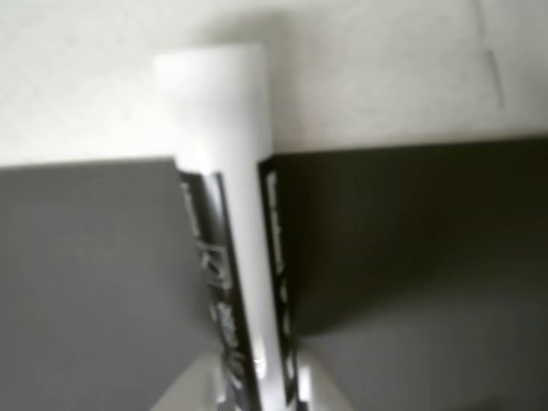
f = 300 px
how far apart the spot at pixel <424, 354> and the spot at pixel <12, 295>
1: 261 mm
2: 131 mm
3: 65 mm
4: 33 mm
2: 131 mm
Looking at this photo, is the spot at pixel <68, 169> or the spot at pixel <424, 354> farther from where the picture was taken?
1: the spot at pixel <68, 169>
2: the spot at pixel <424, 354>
2: the spot at pixel <424, 354>
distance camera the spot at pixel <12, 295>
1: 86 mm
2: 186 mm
1: 86 mm
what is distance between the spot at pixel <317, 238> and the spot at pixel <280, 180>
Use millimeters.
20 mm.
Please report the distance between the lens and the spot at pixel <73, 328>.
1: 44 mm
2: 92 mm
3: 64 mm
2: 92 mm
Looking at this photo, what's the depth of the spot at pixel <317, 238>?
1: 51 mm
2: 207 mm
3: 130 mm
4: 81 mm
4: 81 mm
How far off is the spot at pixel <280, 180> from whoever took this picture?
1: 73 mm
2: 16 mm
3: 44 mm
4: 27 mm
1: 73 mm
